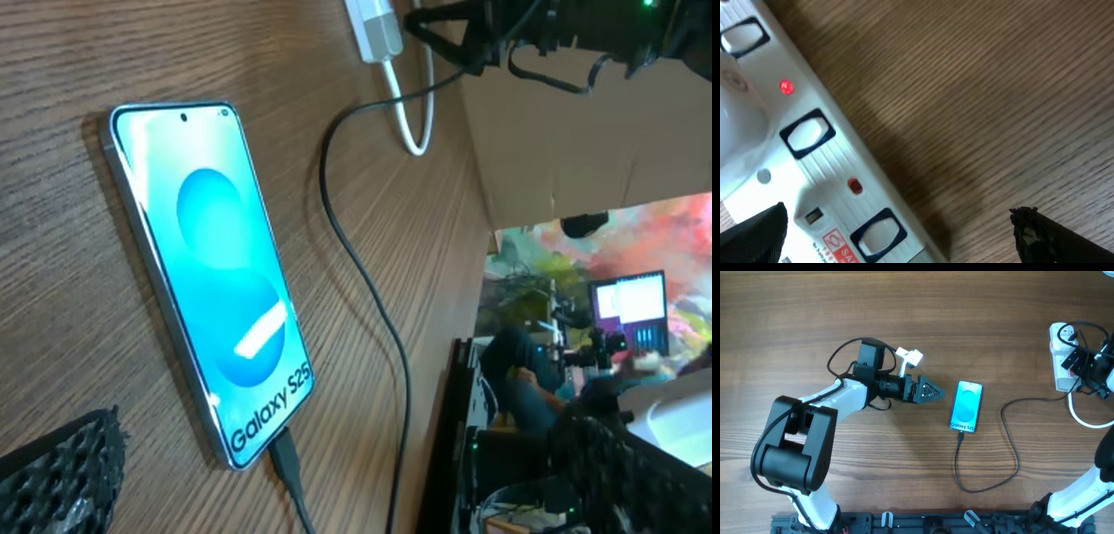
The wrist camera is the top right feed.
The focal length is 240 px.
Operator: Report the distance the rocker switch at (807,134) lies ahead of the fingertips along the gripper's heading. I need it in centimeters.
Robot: Estimated 2.3 cm.
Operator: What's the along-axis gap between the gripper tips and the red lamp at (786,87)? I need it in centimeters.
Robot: 3.4 cm along the approach axis.
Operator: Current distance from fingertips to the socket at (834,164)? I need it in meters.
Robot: It's 0.037 m.
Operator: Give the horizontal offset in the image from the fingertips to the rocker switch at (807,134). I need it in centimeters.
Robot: Probably 4.2 cm left.
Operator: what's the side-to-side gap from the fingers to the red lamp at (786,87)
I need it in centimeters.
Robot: 5.3 cm left or so.
